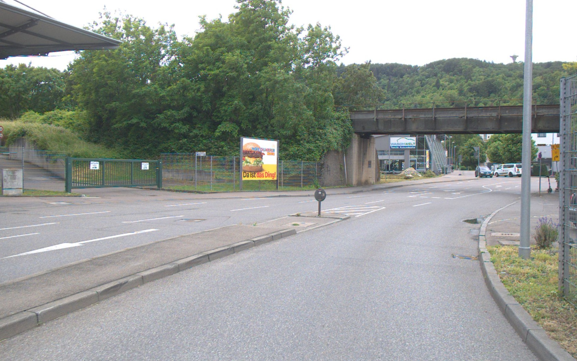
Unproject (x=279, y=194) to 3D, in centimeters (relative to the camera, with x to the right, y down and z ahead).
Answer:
(-53, 81, 3085)

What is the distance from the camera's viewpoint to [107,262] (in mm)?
7676

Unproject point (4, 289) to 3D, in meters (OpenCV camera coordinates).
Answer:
(-3.29, 1.20, 5.88)

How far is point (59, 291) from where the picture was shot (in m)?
5.87

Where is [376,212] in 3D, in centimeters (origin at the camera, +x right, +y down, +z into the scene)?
(344, 119, 1965)

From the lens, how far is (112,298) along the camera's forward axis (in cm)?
605

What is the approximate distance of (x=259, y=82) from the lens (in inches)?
1824

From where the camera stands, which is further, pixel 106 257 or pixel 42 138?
pixel 42 138

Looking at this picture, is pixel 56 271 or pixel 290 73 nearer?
pixel 56 271

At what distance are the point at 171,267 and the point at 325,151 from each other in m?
33.1

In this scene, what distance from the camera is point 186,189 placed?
30.6m

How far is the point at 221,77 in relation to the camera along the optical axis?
4004 cm

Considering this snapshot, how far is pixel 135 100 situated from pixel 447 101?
969 inches

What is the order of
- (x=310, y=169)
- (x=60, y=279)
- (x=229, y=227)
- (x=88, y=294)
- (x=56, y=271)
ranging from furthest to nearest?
1. (x=310, y=169)
2. (x=229, y=227)
3. (x=56, y=271)
4. (x=60, y=279)
5. (x=88, y=294)

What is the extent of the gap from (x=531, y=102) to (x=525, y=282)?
3.20 m

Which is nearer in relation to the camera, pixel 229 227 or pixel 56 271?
pixel 56 271

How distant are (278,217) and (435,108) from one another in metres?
27.2

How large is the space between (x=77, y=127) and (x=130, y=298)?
49.6 meters

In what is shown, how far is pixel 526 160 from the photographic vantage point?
8656mm

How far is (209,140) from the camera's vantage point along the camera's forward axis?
40.5 meters

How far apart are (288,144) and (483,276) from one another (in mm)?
33930

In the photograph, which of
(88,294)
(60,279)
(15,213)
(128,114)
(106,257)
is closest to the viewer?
(88,294)

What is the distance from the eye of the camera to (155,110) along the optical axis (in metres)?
43.1
